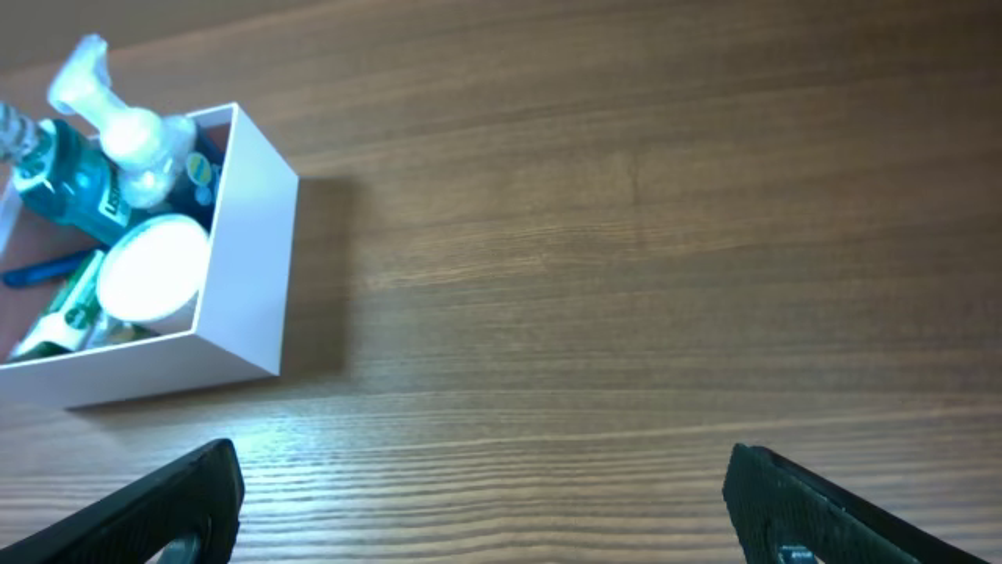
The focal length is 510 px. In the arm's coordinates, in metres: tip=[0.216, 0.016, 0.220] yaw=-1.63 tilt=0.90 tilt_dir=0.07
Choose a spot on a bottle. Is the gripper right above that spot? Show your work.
Bottle: at (64, 180)
Spot straight below the gripper: (559, 514)
Offset right in the image ≈ -0.307 m
Offset up in the image ≈ 0.192 m
Image right, in the arm's axes = (cos(yaw), sin(yaw)) = (cos(-1.63), sin(-1.63)) = (-0.059, -0.998)
Image up, in the arm's axes = (-sin(yaw), cos(yaw)) = (0.998, -0.059)
Move = offset right * image right + offset up * image up = -0.307 * (-0.059, -0.998) + 0.192 * (0.998, -0.059) = (0.210, 0.295) m
Target = tip + move = (0.216, 0.016) + (0.210, 0.295) = (0.426, 0.311) m
Distance to move = sqrt(0.210^2 + 0.295^2) = 0.362 m
Lined up (within 0.02 m)? 0.362 >= 0.02, so no
